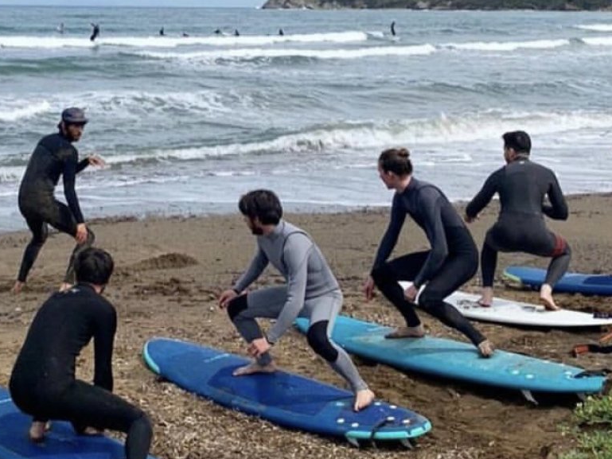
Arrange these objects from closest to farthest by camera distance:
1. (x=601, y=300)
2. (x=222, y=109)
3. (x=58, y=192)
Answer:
(x=601, y=300) → (x=58, y=192) → (x=222, y=109)

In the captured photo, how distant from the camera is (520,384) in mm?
6811

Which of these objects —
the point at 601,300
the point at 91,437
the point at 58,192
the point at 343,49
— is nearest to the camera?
the point at 91,437

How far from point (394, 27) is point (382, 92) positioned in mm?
46413

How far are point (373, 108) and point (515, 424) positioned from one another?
18.3 metres

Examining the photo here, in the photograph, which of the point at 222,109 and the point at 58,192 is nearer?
the point at 58,192

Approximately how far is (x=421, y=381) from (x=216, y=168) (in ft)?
33.1

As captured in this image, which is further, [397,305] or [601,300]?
[601,300]

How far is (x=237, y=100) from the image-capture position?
25009 mm

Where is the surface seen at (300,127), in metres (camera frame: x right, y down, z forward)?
(-0.11, -1.99, 20.85)

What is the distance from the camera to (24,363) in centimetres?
561

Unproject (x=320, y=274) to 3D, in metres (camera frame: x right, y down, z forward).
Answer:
(0.09, 0.28, 6.59)

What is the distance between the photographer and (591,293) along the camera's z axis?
935cm

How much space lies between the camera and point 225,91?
86.7 ft

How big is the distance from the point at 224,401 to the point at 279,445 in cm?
67

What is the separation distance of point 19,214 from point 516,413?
833cm

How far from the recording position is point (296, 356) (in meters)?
7.74

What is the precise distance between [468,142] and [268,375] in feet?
46.6

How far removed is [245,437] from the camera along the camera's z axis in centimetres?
621

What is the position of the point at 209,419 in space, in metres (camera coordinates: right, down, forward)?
(-0.58, 1.16, 6.48)

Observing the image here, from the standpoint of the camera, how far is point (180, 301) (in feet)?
30.3

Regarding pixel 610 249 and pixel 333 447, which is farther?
pixel 610 249

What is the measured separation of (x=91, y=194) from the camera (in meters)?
14.6
